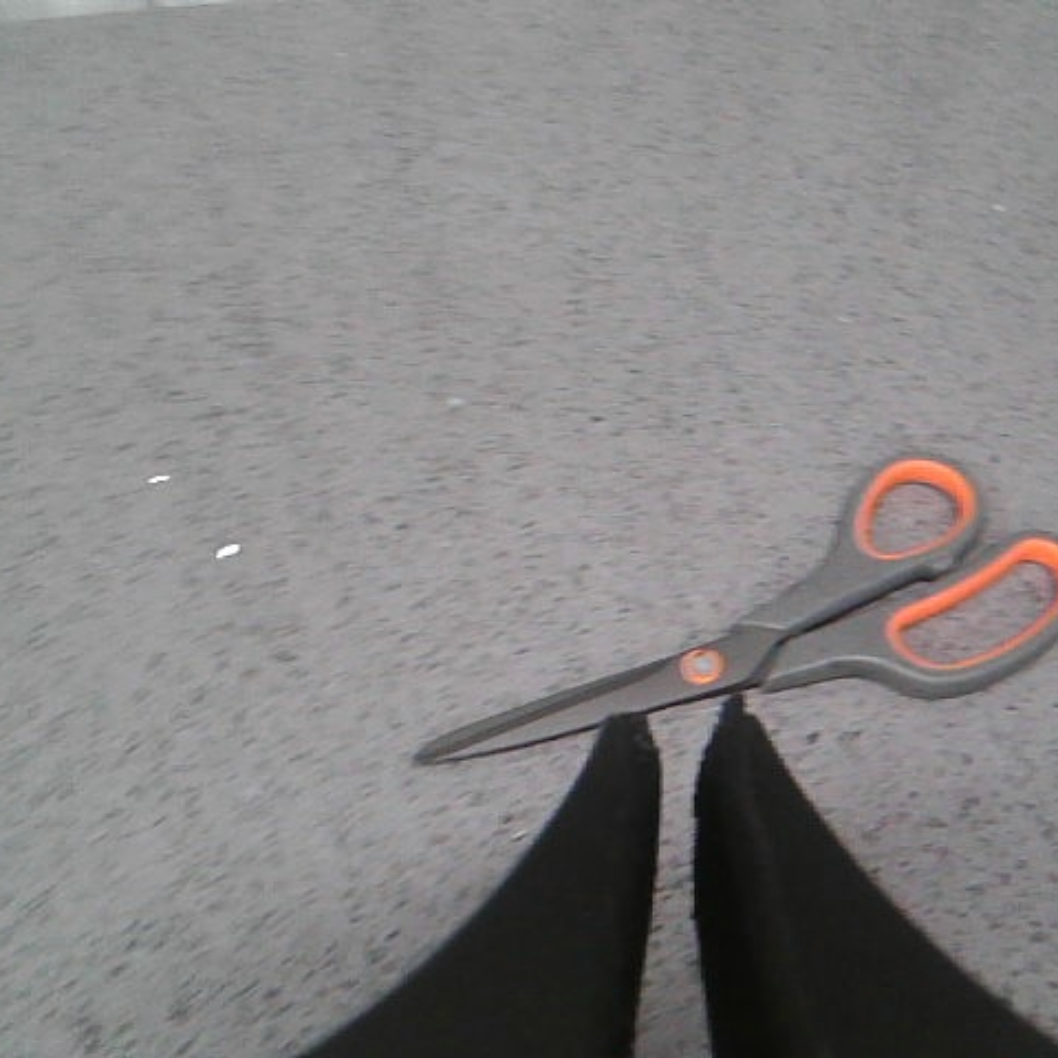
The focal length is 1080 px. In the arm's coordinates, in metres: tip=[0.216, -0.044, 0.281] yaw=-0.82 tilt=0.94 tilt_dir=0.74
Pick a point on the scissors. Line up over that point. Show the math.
Scissors: pixel (818, 633)
Where the gripper would land: (640, 1023)
Offset right in the image ≈ 0.047 m
Offset up in the image ≈ 0.101 m
Image right, in the arm's axes = (cos(yaw), sin(yaw)) = (cos(-0.82), sin(-0.82)) = (0.682, -0.731)
Image up, in the arm's axes = (-sin(yaw), cos(yaw)) = (0.731, 0.682)
Move = offset right · image right + offset up · image up = 0.047 · (0.682, -0.731) + 0.101 · (0.731, 0.682) = (0.106, 0.035) m
New position = tip + move = (0.216, -0.044) + (0.106, 0.035) = (0.322, -0.009) m
Length of the move = √(0.106² + 0.035²) = 0.112 m
Lined up before moving (within 0.02 m)? 0.112 ≥ 0.02, so no
